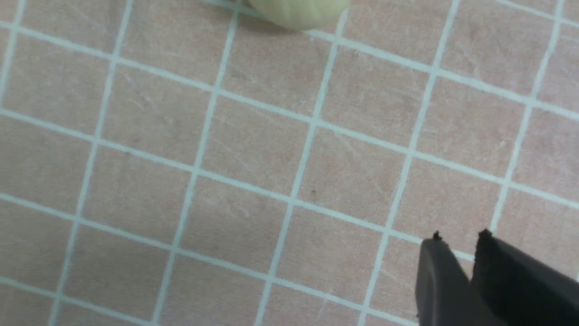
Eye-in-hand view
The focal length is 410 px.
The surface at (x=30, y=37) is 0.0 centimeters above the table.
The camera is 20.8 centimeters above the table.
